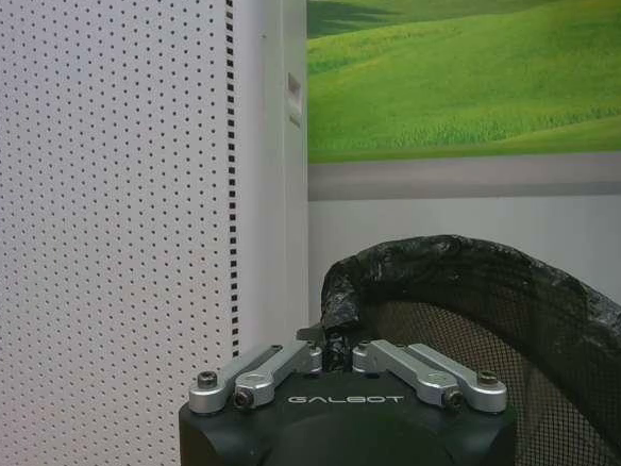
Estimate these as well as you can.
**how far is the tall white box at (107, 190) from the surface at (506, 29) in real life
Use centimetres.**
79.9 centimeters.

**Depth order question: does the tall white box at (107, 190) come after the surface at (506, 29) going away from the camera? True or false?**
False.

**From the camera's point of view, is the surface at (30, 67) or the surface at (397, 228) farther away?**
The surface at (397, 228).

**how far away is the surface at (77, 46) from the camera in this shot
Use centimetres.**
52.5 centimeters.

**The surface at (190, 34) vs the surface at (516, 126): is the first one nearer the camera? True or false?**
True.

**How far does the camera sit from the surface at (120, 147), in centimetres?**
51.8 centimeters.

